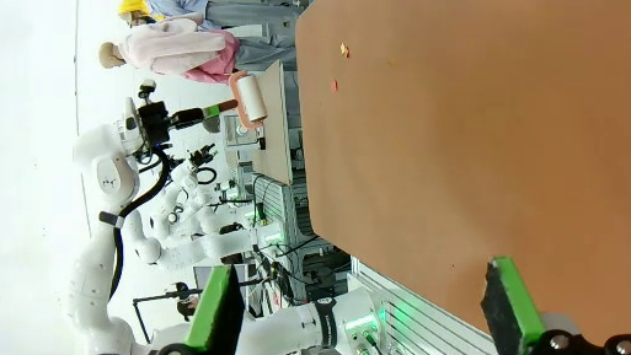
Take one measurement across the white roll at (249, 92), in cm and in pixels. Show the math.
True span ≈ 10.8 cm
Opposite edges: (244, 76), (258, 121)
Span in pixels = sqrt((258 - 244)^2 + (121 - 76)^2) = 47 px
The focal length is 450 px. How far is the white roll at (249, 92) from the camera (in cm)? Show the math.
Distance = focal length * true span / span in pixels = 450 * 10.8 / 47 = 103.4 cm
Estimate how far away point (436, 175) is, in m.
0.619
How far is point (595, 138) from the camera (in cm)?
36.0
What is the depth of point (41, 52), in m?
3.050
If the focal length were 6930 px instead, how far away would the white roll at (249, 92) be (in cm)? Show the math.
Distance = focal length * true span / span in pixels = 6930 * 10.8 / 47 = 1592.4 cm
